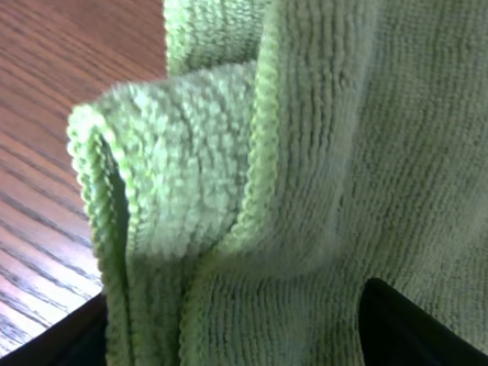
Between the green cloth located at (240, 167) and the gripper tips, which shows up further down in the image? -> The gripper tips.
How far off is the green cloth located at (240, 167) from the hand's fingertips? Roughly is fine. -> About 0.04 metres.
